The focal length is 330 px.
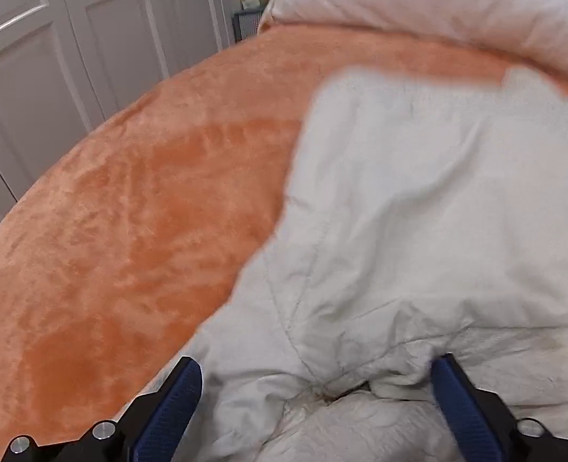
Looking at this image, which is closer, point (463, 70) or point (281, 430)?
point (281, 430)

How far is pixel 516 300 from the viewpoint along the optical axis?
0.098 meters

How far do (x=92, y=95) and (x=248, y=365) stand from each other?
1114 mm

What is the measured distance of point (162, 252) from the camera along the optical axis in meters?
0.194

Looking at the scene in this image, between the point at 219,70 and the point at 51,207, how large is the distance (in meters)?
0.326

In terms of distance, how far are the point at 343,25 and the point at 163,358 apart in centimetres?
74.9

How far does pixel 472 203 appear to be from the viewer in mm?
128

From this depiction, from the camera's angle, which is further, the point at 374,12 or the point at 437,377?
the point at 374,12

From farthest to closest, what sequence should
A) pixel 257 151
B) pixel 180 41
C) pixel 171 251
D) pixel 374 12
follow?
pixel 180 41
pixel 374 12
pixel 257 151
pixel 171 251

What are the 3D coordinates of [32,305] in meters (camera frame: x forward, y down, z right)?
(0.175, 0.043, -0.173)

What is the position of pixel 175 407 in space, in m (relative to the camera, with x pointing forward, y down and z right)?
(0.083, 0.050, -0.033)

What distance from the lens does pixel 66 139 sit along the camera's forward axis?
84.9cm

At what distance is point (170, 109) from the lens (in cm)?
36.4

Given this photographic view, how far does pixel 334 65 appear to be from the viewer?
42.8 centimetres

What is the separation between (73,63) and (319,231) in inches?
42.31

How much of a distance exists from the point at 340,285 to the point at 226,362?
0.050 meters

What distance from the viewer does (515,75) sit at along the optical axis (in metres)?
0.255

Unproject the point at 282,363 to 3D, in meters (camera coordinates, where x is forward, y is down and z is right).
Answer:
(0.109, 0.046, -0.001)

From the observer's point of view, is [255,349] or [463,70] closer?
[255,349]

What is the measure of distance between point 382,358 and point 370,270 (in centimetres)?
3.2

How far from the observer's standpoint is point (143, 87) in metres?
1.085

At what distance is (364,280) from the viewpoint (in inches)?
4.57

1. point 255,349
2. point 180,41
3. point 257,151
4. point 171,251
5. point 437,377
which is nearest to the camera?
point 437,377
